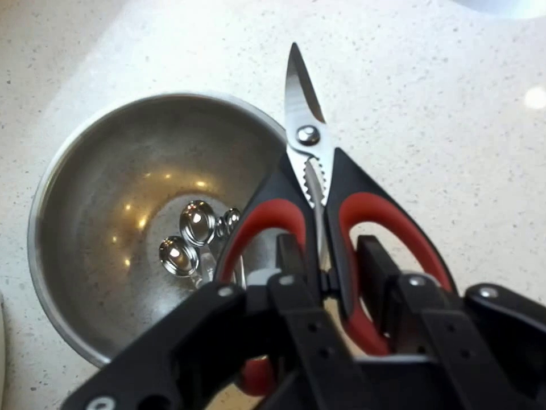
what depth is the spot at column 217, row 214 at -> The depth is 33.7 centimetres.
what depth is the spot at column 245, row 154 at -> The depth is 31.9 centimetres.
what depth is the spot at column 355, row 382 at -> The depth is 7.6 centimetres.
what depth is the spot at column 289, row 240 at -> The depth is 15.4 centimetres.
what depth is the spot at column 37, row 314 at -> The depth is 32.1 centimetres.
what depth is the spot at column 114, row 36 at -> The depth is 37.1 centimetres.
